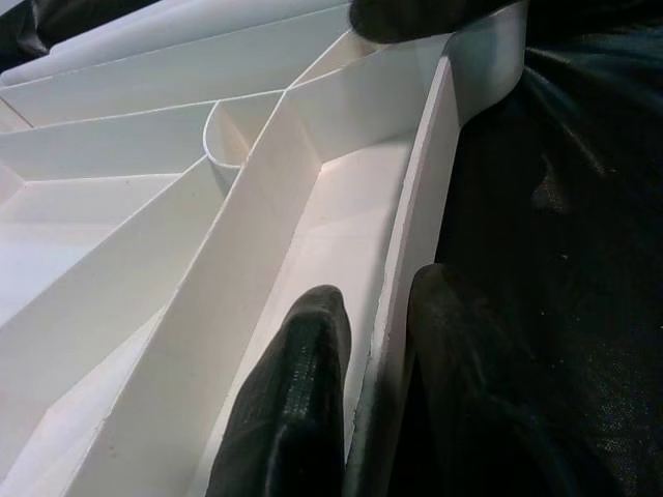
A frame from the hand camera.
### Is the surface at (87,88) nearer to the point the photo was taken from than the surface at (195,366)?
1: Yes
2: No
2

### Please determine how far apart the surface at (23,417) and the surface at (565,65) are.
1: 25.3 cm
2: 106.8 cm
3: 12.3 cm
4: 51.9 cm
1

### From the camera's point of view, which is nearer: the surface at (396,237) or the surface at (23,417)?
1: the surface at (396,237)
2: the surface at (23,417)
1

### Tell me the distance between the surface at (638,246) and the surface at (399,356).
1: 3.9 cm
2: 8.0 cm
2

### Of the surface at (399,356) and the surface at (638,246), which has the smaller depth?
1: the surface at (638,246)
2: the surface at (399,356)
2

